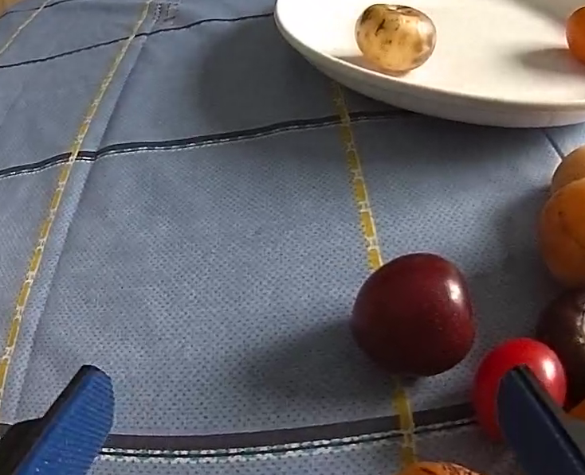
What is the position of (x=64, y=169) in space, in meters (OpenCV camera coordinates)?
(-0.132, -0.039, 0.261)

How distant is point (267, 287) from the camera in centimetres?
19.2

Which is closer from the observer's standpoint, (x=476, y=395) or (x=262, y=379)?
(x=476, y=395)

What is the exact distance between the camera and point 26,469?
0.070 meters

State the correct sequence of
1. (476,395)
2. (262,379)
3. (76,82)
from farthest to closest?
1. (76,82)
2. (262,379)
3. (476,395)

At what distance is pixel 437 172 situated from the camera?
0.735 feet

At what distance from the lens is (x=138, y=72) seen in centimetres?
32.9

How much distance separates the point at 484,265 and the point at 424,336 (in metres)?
0.061

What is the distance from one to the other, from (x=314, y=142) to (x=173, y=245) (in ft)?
0.295

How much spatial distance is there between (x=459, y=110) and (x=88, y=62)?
29.4 cm

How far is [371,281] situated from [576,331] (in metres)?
0.071

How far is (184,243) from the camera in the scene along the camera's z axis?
0.700 feet

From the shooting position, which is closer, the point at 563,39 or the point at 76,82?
the point at 563,39

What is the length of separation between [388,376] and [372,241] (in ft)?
0.201

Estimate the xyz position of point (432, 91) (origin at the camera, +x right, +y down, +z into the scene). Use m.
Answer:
(0.062, -0.065, 0.207)

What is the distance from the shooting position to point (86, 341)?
18.4 cm

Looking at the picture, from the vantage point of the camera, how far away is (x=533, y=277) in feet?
0.585

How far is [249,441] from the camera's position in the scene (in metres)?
0.151

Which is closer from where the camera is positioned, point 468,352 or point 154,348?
point 468,352

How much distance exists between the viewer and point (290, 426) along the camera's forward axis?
0.152 meters

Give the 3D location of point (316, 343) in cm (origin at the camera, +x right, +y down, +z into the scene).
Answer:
(0.9, 3.8, 17.3)

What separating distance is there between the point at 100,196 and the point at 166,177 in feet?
0.120

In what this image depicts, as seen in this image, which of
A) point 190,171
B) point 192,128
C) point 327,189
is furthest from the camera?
point 192,128
